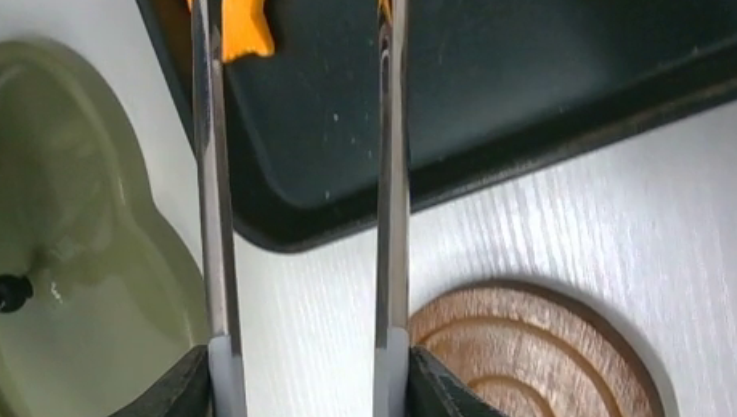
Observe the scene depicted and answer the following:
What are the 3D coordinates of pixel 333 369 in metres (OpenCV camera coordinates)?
(-0.016, 0.074, 0.310)

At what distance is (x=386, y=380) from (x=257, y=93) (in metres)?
0.200

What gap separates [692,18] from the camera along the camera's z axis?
21.3 cm

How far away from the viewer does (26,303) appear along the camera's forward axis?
424 millimetres

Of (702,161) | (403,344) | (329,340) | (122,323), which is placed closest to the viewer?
(403,344)

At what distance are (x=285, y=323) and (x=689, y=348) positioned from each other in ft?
0.556

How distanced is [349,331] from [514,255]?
85mm

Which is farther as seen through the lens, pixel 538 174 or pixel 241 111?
pixel 241 111

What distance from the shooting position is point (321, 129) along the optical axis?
11.27 inches

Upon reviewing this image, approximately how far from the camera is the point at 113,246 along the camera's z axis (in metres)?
0.365

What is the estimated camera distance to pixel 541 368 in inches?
9.71

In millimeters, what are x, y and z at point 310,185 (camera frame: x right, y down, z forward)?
(-25, -9, 294)

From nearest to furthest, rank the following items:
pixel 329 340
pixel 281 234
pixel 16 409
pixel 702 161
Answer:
pixel 702 161
pixel 281 234
pixel 329 340
pixel 16 409

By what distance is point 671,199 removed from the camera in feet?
0.736

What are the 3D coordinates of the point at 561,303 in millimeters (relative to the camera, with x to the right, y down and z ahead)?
(66, 33, 241)

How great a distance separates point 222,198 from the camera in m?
0.136

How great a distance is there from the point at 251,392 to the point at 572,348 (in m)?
0.170

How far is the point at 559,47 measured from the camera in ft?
0.766

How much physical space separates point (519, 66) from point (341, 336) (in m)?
0.135

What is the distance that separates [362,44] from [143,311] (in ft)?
0.627

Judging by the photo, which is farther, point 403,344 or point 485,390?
point 485,390

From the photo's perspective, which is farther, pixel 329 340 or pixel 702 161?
pixel 329 340

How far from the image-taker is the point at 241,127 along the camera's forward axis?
1.001ft
